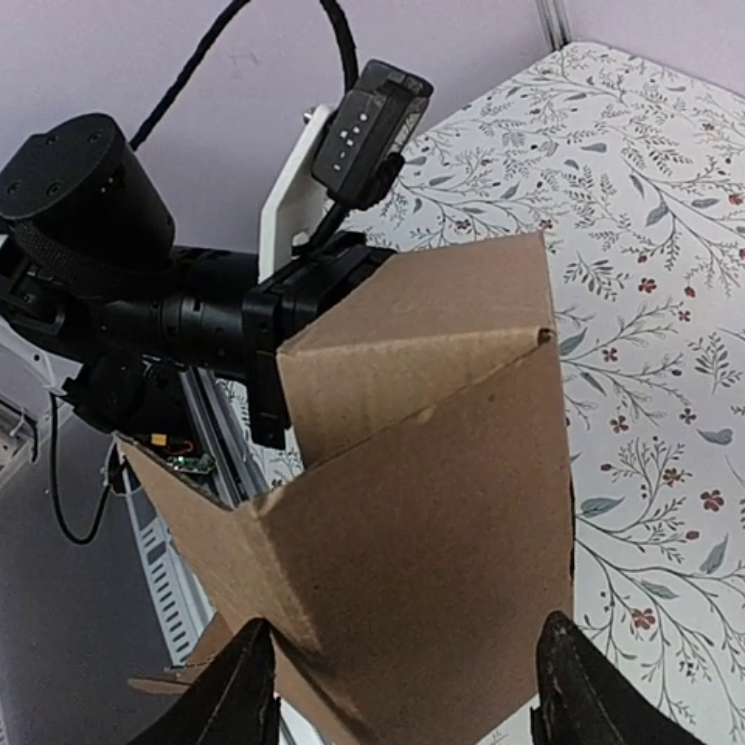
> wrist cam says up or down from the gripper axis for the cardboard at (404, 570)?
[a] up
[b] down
a
